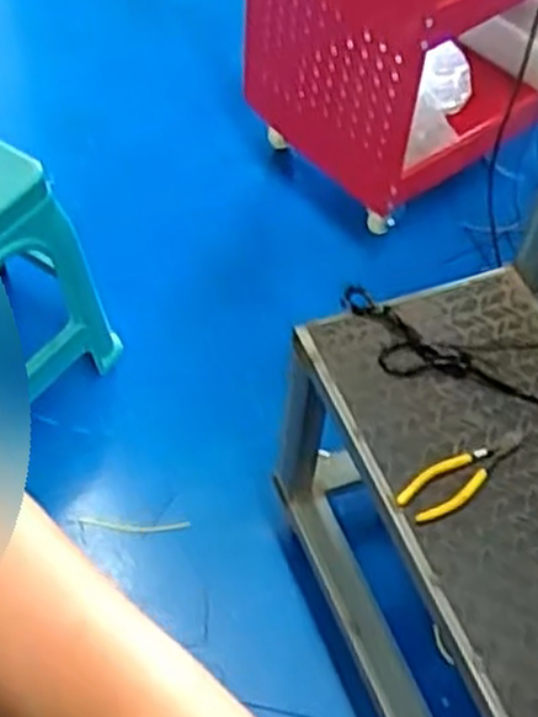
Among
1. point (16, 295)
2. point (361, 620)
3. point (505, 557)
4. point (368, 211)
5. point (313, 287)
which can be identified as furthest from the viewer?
point (313, 287)

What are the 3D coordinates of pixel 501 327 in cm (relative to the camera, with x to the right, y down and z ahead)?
(27.6, -3.7, 114.5)

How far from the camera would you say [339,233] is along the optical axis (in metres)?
1.892

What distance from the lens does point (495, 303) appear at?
3.787 ft

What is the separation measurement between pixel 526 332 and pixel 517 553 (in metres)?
0.289

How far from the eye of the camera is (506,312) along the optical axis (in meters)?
1.150

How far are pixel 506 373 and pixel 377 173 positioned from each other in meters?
0.676

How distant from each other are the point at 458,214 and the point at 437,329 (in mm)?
721

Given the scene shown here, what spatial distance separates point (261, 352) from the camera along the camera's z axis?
1.971 m

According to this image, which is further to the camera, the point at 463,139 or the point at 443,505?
the point at 463,139

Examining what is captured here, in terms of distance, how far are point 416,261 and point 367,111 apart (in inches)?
15.29

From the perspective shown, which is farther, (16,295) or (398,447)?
(16,295)

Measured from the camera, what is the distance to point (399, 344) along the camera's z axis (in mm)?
1105

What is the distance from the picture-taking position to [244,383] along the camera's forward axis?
5.416 feet

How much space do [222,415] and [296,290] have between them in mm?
514

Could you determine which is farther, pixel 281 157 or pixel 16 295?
pixel 281 157

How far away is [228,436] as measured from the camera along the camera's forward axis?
1.593 meters

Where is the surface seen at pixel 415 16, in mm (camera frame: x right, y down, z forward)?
(217, -505, 1436)

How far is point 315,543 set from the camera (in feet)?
4.461

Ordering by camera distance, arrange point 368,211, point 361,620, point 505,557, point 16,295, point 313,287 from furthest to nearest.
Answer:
point 313,287 > point 368,211 > point 16,295 > point 361,620 > point 505,557

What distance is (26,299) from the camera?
4.954 feet

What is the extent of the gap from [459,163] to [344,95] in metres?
0.309

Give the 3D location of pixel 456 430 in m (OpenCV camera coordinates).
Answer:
(0.206, 0.079, 1.061)
